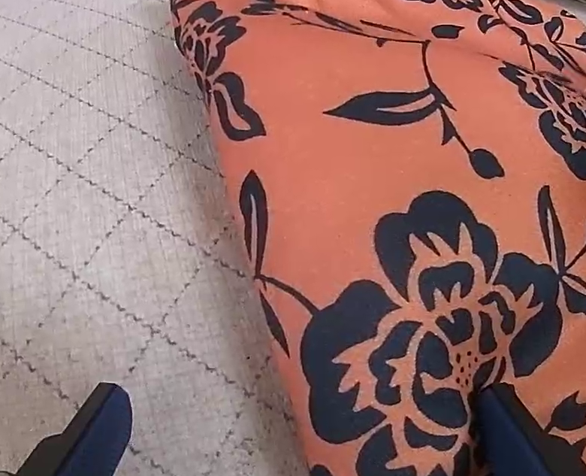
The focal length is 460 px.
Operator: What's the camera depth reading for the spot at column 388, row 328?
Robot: roughly 104 mm
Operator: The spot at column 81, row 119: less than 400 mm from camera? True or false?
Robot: true
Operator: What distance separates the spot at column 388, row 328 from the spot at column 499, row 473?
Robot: roughly 43 mm
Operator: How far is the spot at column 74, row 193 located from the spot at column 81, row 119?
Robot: roughly 47 mm
